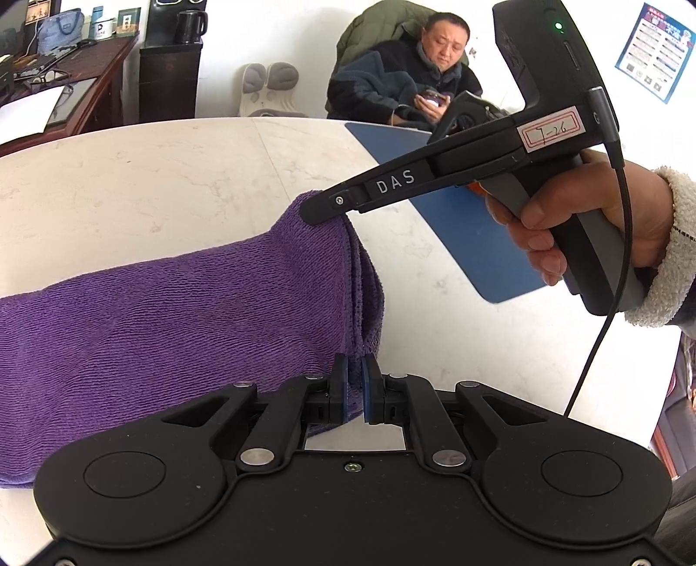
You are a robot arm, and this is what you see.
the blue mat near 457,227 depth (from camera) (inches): 15
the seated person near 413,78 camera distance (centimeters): 103
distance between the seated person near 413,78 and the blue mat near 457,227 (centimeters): 95
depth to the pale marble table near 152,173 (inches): 12
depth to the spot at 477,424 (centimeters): 8
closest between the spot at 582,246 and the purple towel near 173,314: spot at 582,246
